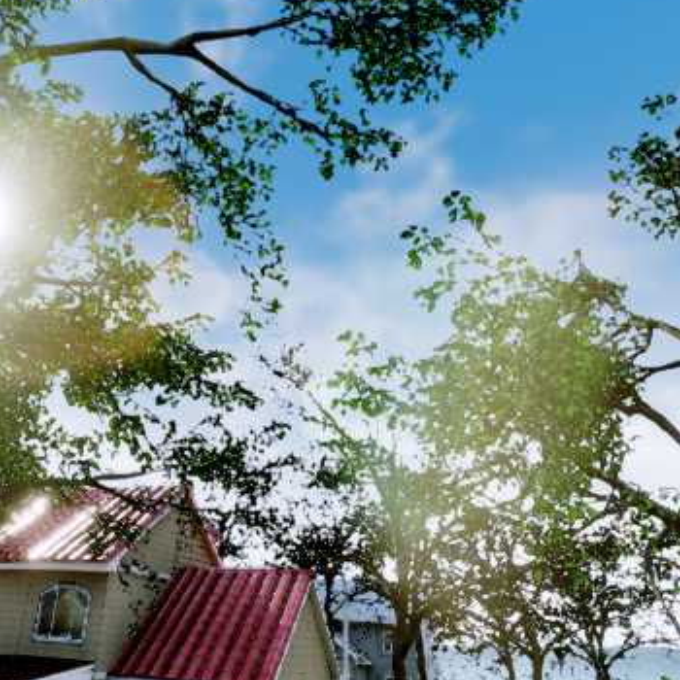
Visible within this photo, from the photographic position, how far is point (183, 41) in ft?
52.2

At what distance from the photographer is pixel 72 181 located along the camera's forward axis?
30.3ft

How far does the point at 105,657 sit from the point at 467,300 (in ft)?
56.6

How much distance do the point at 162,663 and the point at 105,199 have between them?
47.7 ft

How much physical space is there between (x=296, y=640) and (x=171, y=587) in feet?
15.9

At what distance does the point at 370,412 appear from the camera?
317 inches

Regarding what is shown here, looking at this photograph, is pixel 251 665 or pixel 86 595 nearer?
pixel 251 665

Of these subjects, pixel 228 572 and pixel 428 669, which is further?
pixel 428 669

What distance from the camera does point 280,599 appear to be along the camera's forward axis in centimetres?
2016

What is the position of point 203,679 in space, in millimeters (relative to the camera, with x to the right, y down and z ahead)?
(-3966, 9433, 17398)

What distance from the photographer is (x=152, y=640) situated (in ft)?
63.3

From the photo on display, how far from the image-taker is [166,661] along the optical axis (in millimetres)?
18268

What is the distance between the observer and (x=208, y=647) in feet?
60.9

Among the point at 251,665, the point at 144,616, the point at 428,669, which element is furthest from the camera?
the point at 428,669

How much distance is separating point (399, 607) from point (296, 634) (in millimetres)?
3876

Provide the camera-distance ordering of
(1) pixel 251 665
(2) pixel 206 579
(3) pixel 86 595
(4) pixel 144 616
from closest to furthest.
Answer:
(1) pixel 251 665 → (3) pixel 86 595 → (4) pixel 144 616 → (2) pixel 206 579

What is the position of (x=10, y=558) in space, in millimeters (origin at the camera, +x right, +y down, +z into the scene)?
(-10958, 7211, 19414)

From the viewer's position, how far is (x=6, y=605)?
63.4 ft

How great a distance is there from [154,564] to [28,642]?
4531 mm

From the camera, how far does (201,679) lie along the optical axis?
17405 mm

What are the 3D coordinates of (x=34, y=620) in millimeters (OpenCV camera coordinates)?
(-9793, 8888, 18837)

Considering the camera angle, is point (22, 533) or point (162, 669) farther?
point (22, 533)

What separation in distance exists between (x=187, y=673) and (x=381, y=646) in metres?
36.4
